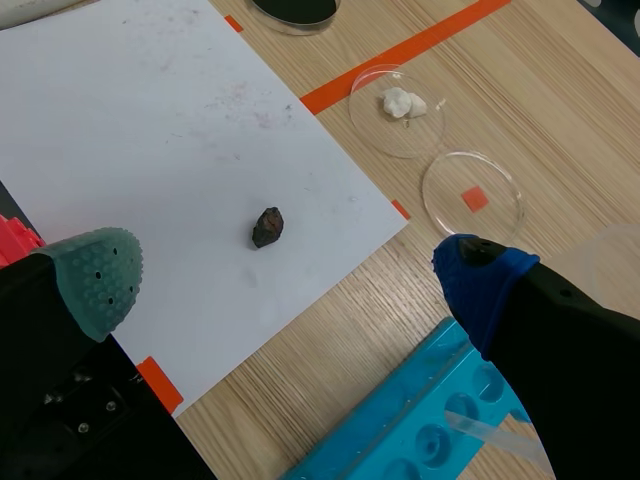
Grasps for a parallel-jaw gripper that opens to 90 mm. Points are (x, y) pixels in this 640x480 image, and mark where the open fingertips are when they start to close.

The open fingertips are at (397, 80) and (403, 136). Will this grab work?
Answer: Yes

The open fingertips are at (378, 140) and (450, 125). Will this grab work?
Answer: No

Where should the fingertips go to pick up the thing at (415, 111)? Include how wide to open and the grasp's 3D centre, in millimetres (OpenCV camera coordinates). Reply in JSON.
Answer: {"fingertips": [[372, 128], [425, 86]], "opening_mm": 77, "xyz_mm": [65, -116, 345]}

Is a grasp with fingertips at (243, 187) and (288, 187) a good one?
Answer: No

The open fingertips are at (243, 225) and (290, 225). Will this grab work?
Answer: Yes

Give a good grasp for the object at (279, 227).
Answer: [[238, 225], [296, 232]]

